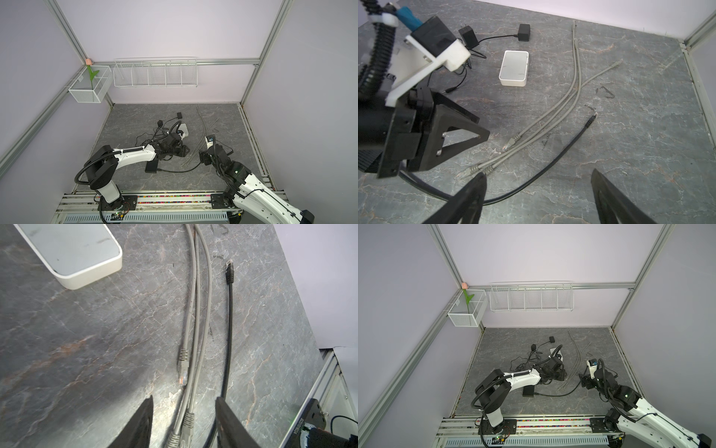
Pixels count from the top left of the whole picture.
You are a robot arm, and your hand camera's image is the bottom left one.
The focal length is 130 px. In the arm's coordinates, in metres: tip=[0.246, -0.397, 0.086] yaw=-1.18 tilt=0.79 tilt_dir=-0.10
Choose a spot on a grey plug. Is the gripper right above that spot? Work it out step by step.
Grey plug: at (188, 420)
Where the gripper would land: (154, 389)
Error right in the picture ≈ 0.041 m
Error up in the picture ≈ -0.036 m
Picture right, in the arm's axes = (cos(yaw), sin(yaw)) = (cos(-1.18), sin(-1.18)) = (0.381, -0.925)
Picture up, in the arm's axes = (-sin(yaw), cos(yaw)) = (0.925, 0.381)
Move = error right · picture right + error up · picture up = 0.041 · (0.381, -0.925) + (-0.036) · (0.925, 0.381) = (-0.018, -0.052) m
Goal = tip + move = (0.246, -0.397) + (-0.018, -0.052) = (0.228, -0.449) m
Distance to move = √((-0.018)² + (-0.052)²) = 0.055 m
Lined up (within 0.02 m)? 0.055 ≥ 0.02, so no
